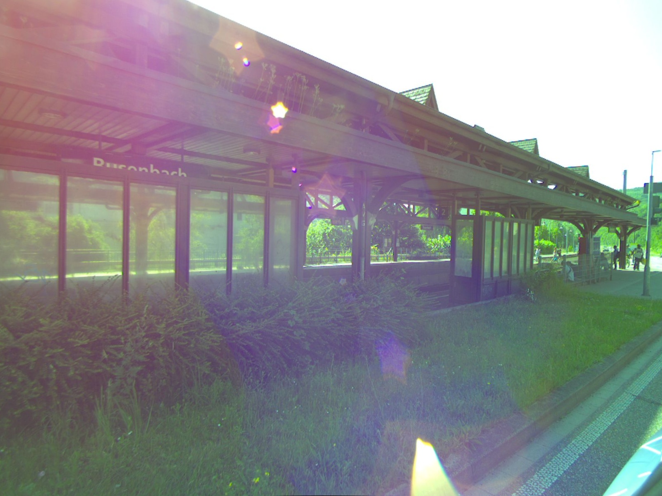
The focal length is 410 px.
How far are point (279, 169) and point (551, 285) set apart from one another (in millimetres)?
9259

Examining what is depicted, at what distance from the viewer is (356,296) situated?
530 centimetres

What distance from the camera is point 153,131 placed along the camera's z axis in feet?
16.9

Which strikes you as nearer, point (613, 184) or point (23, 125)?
point (23, 125)

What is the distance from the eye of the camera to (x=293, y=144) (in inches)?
213

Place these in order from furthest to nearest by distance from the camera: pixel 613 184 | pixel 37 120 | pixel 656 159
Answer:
pixel 656 159 → pixel 613 184 → pixel 37 120

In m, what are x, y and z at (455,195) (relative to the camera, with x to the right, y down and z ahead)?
(3.91, -1.59, 12.91)

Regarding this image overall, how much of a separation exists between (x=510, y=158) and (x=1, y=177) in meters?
14.7

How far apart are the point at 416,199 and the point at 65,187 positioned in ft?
35.6

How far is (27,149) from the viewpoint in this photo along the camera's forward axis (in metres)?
6.00

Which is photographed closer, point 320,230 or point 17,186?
point 17,186

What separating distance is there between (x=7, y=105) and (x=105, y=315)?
7207mm

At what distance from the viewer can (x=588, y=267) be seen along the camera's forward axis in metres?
16.2

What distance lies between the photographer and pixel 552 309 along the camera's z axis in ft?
27.9

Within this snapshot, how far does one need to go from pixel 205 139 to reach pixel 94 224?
1.94m

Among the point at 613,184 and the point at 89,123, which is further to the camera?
the point at 613,184

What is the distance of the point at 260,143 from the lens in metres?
5.73

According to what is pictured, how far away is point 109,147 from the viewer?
6.17 metres

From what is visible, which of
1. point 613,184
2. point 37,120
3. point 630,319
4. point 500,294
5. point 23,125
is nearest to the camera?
point 37,120

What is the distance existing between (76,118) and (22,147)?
2.21 meters

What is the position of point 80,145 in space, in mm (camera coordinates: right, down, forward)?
(-3170, -1254, 5138)

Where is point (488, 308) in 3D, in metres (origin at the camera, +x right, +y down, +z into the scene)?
(3.30, 1.23, 8.69)

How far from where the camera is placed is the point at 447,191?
11440 millimetres
